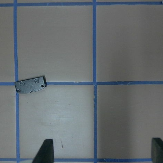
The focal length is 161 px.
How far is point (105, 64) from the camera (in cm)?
49.0
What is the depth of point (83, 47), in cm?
48.9
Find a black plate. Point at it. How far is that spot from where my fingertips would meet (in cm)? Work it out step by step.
Where the fingertips would meet: at (101, 141), depth ~ 16.0 cm
Black plate: at (30, 85), depth ~ 48.5 cm
Ahead = object depth - fingertip depth = 48.5 - 16.0 = 32.5 cm
Right of the fingertips ~ -18.7 cm
Down from the fingertips ~ -5.4 cm
Straight-line distance = sqrt(ahead**2 + right**2 + down**2) = sqrt(32.5**2 + (-18.7)**2 + (-5.4)**2) = 37.9 cm
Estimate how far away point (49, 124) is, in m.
0.499
